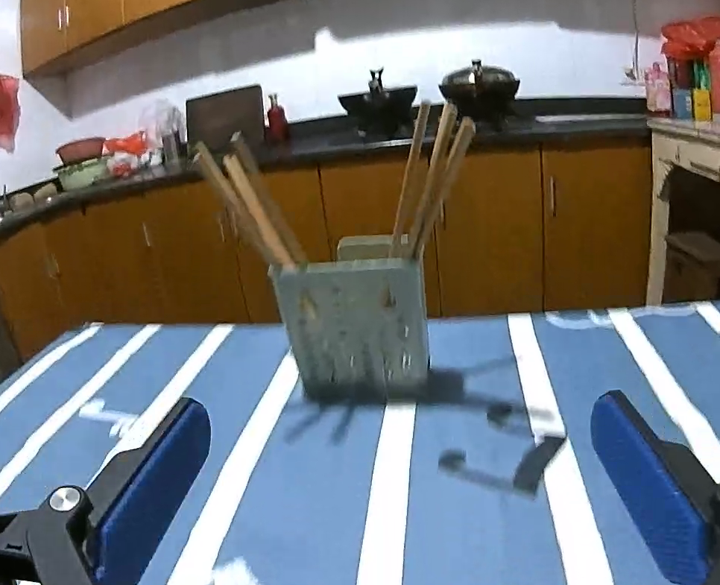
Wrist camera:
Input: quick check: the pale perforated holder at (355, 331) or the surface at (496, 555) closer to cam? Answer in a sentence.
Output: Looking at the pale perforated holder at (355, 331) and the surface at (496, 555), what sits nearer the lens is the surface at (496, 555).
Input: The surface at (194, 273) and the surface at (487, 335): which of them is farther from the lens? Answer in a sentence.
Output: Of the pair the surface at (194, 273) and the surface at (487, 335), the one farther out is the surface at (194, 273).
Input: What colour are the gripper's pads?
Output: Dark blue
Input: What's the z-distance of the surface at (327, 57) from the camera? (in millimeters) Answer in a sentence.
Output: The camera is separated from the surface at (327, 57) by 1876 millimeters.
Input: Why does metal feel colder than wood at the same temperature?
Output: Metal conducts heat away from your skin faster than wood does.
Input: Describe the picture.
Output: A gripper faces a pale holder with chopsticks on a striped tablecloth, with a kitchen counter and wooden cabinets behind.
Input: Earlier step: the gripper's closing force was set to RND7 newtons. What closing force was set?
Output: RND7 newtons
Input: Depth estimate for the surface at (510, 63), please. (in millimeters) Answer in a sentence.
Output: Looking through the camera, the surface at (510, 63) is about 1739 millimeters away.
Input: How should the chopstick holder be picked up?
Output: Grip it gently by its sides and keep it upright so the chopsticks don't fall out.
